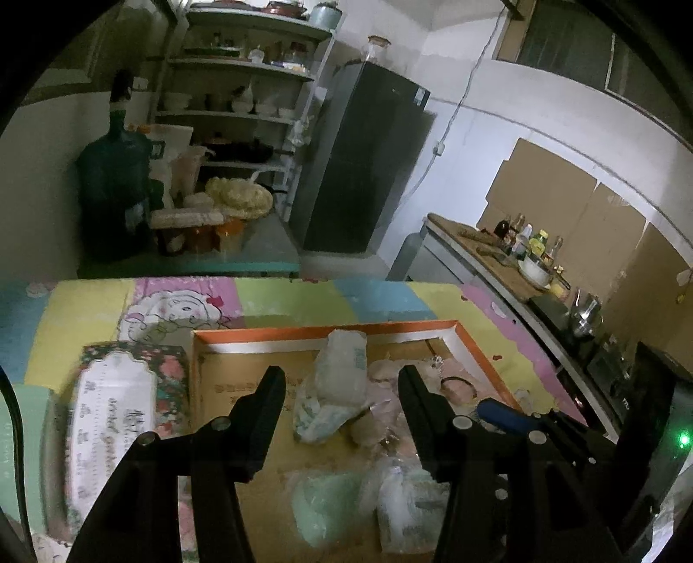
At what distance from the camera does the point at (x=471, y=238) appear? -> 106cm
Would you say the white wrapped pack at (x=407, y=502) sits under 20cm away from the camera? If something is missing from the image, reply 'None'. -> Yes
